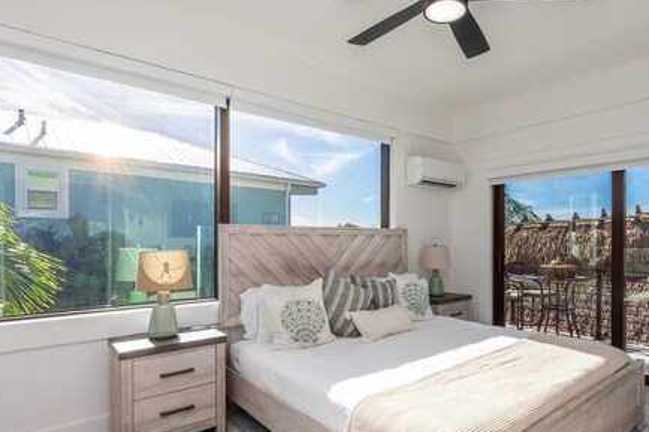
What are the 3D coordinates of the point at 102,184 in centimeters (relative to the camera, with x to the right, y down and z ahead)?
(-146, -19, 289)

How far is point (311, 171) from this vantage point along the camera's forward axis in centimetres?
390

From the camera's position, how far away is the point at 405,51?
3387mm

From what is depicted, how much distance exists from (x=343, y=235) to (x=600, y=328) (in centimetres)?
257

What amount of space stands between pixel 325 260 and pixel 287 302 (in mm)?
938

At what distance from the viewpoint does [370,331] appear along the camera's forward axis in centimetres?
287

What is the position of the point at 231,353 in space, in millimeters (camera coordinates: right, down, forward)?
(-653, 991, 2930)

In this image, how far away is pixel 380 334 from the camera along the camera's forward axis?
2.87m

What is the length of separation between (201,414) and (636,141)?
3.97m

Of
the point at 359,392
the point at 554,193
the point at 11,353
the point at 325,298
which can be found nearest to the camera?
the point at 359,392

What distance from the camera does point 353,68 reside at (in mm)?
3761

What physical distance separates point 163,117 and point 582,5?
2963mm

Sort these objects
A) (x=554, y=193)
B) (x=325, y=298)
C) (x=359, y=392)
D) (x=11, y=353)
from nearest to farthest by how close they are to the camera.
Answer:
(x=359, y=392), (x=11, y=353), (x=325, y=298), (x=554, y=193)

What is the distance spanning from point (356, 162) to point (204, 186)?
1.61 metres

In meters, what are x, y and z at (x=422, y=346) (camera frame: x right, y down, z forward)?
(0.66, 0.87, 2.63)

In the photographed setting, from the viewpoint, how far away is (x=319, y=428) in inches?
76.2

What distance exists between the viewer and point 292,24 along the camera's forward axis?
3.06 m

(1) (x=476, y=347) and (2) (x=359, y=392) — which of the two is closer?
(2) (x=359, y=392)

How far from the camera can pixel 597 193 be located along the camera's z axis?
367 centimetres

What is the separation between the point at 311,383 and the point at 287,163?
7.13 feet

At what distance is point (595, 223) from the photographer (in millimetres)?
3673

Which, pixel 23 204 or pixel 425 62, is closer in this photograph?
pixel 23 204

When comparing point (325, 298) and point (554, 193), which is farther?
point (554, 193)
